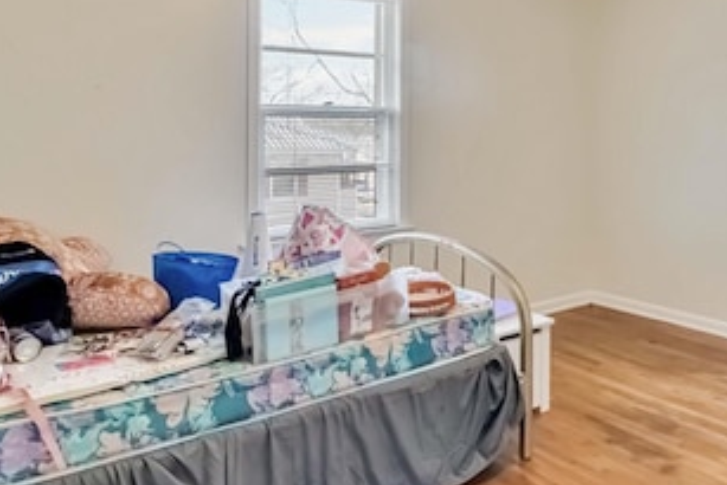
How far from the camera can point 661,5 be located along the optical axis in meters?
4.25

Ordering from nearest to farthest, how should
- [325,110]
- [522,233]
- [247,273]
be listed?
[247,273] → [325,110] → [522,233]

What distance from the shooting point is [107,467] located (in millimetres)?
2114

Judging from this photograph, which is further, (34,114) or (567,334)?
(567,334)

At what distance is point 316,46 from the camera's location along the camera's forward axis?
3.90 metres

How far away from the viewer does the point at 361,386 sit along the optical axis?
2493 millimetres

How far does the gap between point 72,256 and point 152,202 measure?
628mm

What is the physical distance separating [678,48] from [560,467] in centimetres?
281

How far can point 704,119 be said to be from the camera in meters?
4.10

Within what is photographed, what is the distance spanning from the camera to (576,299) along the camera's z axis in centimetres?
499

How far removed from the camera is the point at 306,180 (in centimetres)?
399

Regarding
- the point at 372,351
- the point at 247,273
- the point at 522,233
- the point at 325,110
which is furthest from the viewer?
the point at 522,233

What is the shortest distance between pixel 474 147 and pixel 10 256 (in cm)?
263

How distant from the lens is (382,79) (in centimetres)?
411

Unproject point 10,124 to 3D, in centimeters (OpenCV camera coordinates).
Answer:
(-138, -50, 321)

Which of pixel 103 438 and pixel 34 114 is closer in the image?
pixel 103 438

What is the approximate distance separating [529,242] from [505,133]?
77cm

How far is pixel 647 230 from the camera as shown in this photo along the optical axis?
459 centimetres

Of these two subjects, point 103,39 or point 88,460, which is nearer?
point 88,460

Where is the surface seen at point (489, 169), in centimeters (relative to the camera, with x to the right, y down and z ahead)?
(81, -47, 447)

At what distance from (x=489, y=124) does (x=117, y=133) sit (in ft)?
6.98

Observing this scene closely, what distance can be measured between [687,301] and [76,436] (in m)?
3.61

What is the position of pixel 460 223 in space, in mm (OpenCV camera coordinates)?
(616, -122, 4419)
